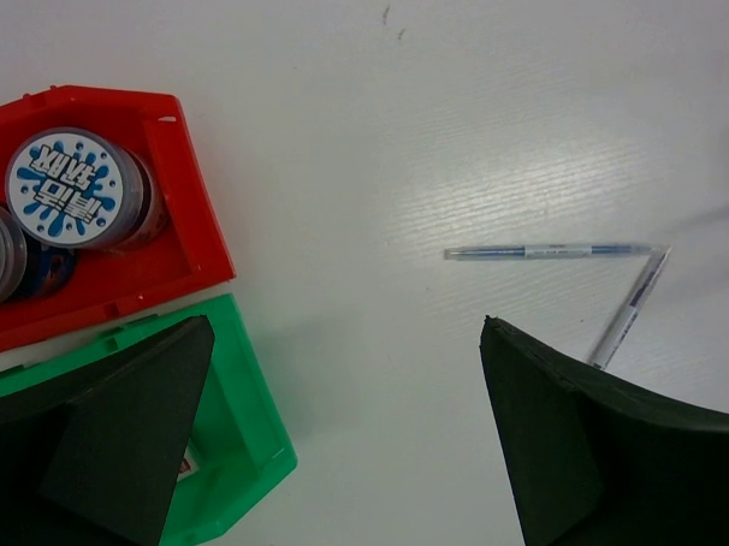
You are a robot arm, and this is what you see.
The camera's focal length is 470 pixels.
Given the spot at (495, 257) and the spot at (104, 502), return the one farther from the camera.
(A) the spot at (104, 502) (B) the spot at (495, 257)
B
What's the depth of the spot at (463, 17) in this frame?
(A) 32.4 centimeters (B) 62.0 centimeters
A
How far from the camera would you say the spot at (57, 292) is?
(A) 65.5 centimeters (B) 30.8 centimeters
B
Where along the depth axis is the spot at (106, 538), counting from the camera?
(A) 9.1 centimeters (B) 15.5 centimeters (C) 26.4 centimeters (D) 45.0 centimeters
A
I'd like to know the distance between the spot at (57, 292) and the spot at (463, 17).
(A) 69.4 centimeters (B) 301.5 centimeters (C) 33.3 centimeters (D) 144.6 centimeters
C
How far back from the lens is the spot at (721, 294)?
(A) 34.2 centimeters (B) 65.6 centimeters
A
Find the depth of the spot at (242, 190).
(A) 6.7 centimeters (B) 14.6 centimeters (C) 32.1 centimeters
C
